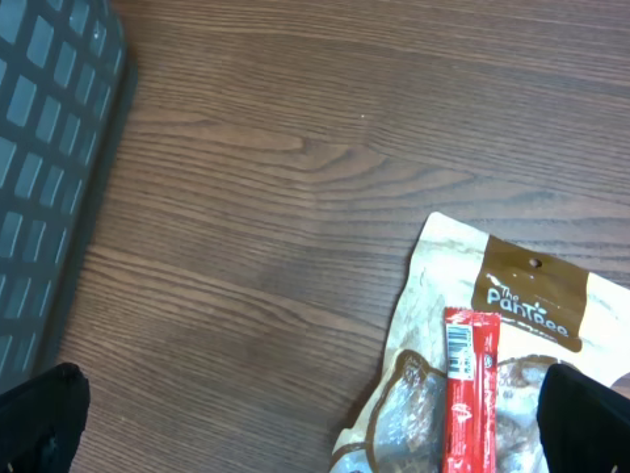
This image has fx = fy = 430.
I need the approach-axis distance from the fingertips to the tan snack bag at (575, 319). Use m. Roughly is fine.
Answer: Still 0.15 meters.
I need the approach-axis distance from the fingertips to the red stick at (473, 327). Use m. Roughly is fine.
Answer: Still 0.14 meters.
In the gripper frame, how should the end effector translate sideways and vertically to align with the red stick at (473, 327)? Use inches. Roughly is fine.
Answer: To line the gripper up with the red stick at (473, 327) in its own frame, it should move 4 inches to the right and 4 inches down.
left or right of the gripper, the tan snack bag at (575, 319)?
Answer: Right, I think.
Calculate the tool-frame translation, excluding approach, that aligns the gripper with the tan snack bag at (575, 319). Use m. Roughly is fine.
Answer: It's 0.17 meters to the right and 0.09 meters down in the gripper's frame.
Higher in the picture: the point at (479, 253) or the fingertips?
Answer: In the picture, the point at (479, 253) appears higher than the fingertips.
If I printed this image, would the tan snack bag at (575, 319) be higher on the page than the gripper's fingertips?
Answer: Yes.
